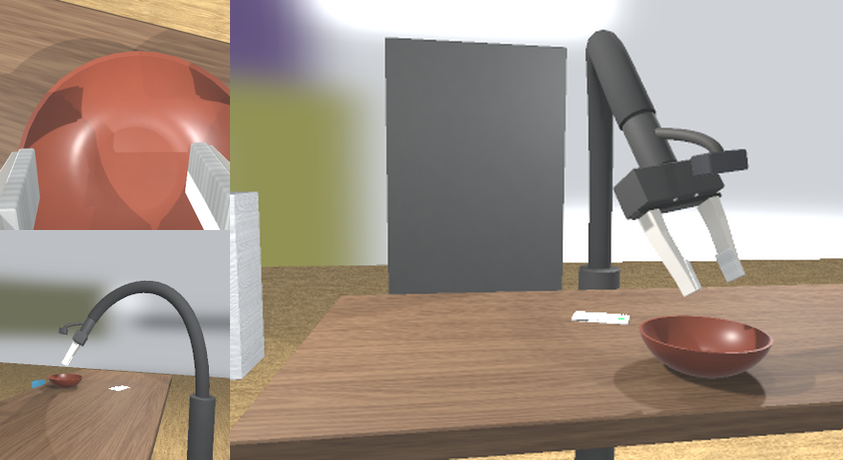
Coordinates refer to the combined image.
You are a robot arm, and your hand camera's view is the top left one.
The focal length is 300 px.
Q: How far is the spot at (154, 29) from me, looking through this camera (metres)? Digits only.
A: 0.231
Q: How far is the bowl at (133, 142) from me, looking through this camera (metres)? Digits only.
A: 0.218
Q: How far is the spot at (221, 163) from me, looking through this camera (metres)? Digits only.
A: 0.108
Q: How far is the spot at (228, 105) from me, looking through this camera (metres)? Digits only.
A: 0.185
